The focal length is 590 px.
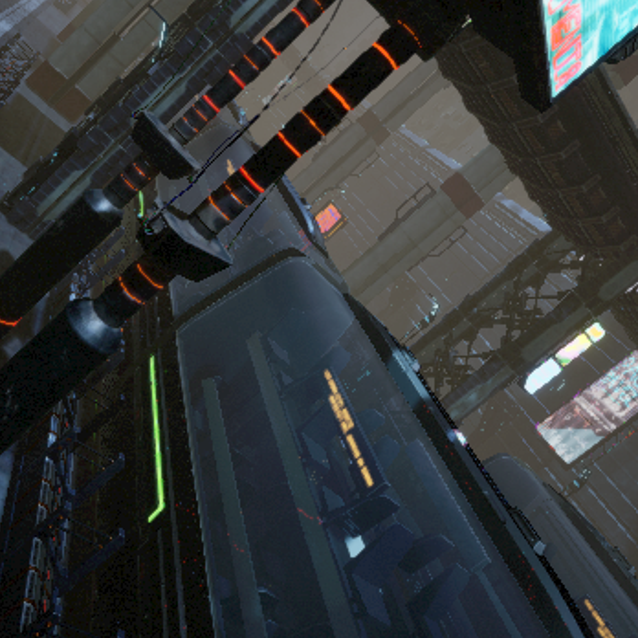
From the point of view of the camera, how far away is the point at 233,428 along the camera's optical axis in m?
12.0

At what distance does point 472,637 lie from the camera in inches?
545

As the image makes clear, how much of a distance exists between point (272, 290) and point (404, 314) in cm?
3281

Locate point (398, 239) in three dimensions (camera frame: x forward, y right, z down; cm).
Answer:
(2746, 358, -387)

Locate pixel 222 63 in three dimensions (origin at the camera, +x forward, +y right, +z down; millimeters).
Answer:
(11751, -2084, -5519)

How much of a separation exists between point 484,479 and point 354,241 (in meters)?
44.9

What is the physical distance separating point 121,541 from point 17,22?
25.3 meters

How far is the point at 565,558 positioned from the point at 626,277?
50.4 ft

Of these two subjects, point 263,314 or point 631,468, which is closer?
point 263,314

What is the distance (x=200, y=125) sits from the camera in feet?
20.8

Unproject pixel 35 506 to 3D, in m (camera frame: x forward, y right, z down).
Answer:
(7.49, -3.55, 2.27)

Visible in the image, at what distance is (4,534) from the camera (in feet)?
24.8

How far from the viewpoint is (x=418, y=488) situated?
26.1 meters

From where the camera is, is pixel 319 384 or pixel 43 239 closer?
pixel 43 239

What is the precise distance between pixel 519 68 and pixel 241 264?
9.74m

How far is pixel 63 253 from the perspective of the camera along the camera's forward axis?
6.58 metres

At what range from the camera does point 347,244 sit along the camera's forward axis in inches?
2022

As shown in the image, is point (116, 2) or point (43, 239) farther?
point (116, 2)

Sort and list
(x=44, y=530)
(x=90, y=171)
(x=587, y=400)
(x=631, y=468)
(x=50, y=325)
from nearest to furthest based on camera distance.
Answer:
(x=50, y=325), (x=44, y=530), (x=90, y=171), (x=631, y=468), (x=587, y=400)

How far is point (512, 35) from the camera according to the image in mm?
4220

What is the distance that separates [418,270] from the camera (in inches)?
1739

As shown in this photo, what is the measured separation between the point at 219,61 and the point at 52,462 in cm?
842

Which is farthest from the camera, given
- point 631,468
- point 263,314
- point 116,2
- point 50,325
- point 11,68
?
point 631,468
